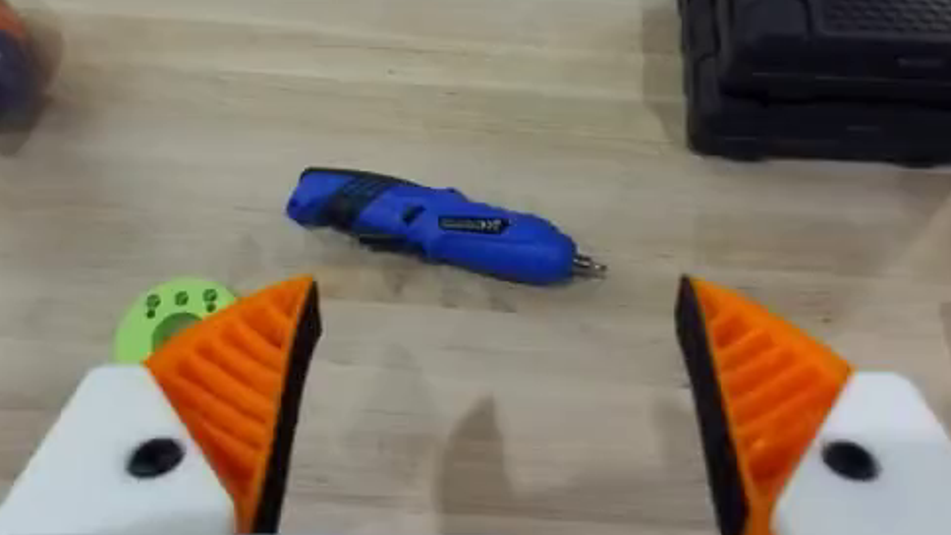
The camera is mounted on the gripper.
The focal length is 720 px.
Tell me how wide the screwdriver is. Answer: 2.1 inches.
Looking at this picture, how long is the screwdriver? Answer: 8.8 inches.
What's the range from the camera to the screwdriver? Answer: 19.2 inches.
